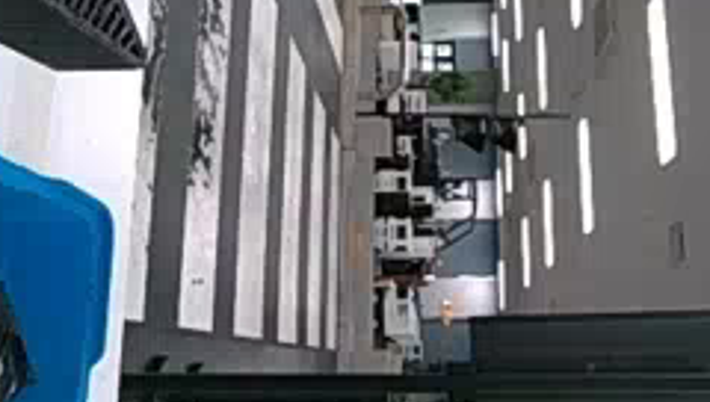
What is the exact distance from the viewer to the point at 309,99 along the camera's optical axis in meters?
5.410

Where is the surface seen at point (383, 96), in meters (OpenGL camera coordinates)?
(0.346, 1.260, -7.860)

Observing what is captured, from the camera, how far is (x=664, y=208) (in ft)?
15.004

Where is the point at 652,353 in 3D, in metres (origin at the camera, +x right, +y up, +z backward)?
(0.782, -0.401, -1.634)

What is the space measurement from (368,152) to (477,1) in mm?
2760

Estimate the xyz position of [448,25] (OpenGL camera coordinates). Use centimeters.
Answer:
(123.1, 230.6, -856.1)

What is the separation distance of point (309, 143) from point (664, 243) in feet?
9.377

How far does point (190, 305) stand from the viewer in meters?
2.839

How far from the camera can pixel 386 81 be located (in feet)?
25.926

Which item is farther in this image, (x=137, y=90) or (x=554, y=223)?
(x=554, y=223)

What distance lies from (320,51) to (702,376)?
4918 millimetres

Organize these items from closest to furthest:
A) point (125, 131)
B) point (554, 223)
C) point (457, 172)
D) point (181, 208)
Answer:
point (125, 131) → point (181, 208) → point (554, 223) → point (457, 172)

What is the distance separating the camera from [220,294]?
3.215 m

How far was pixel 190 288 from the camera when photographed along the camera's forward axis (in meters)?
2.844

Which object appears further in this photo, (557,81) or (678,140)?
(557,81)

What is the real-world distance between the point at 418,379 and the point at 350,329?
5546mm

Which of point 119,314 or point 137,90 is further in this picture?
point 137,90

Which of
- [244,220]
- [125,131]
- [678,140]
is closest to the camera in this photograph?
[125,131]

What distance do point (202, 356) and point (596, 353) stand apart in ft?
6.224

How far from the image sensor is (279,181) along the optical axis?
4398 mm

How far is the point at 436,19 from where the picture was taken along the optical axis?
28.247 ft

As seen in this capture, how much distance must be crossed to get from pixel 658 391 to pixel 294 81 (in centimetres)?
375.9

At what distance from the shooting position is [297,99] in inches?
193.14
